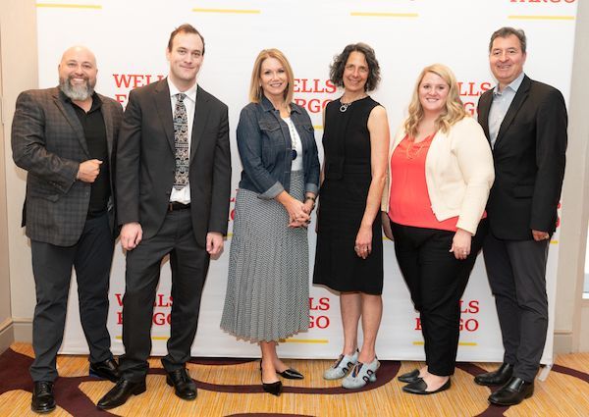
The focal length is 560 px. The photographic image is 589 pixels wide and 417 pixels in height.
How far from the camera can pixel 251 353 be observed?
11.5 feet

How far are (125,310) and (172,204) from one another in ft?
1.96

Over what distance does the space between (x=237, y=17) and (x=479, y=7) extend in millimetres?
1419

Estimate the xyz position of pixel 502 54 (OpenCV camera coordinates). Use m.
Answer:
(1.06, -0.79, 2.85)

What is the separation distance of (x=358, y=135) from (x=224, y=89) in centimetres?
94

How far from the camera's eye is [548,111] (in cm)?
276

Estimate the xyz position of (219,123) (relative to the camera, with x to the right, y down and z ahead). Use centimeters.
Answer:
(-38, -44, 285)

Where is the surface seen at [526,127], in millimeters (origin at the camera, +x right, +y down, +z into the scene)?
(1162, -408, 2795)

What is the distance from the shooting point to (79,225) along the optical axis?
110 inches

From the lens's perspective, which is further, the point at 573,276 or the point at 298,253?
the point at 573,276

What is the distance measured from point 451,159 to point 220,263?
5.07 ft

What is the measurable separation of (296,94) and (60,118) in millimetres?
1332

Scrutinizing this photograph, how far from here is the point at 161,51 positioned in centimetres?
330

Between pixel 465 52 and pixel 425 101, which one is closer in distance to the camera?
pixel 425 101

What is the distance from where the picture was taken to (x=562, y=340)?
3.68m

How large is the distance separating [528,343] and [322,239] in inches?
48.1

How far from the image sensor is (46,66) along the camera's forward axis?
10.7ft

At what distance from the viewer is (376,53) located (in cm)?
331

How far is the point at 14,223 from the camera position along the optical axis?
359 cm

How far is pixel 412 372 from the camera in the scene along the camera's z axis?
325 cm
